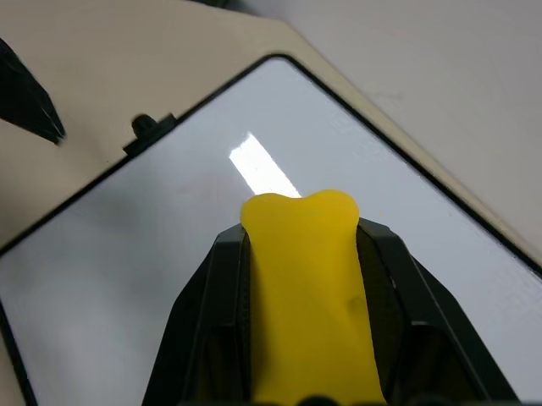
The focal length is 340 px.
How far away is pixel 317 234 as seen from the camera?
0.095 metres

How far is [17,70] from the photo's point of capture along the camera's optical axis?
12.6 centimetres

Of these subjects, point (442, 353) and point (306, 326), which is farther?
point (306, 326)

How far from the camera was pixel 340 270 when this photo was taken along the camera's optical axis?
90 mm

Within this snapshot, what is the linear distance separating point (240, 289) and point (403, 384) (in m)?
0.038

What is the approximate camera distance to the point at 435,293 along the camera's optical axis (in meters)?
0.067

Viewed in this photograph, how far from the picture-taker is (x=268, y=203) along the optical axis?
100 millimetres

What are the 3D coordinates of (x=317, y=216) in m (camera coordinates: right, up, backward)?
(0.015, -0.004, -0.097)

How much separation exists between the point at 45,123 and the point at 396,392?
0.482 feet

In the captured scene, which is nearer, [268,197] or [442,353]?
[442,353]

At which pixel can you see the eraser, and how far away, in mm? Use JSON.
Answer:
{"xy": [306, 271], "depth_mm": 90}

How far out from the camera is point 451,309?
0.210 ft

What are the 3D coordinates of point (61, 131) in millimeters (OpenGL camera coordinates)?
(-83, 29, -133)

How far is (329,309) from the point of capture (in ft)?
0.280

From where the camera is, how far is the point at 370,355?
0.079m

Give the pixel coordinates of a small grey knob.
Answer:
(146, 128)

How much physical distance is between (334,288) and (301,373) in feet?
0.072
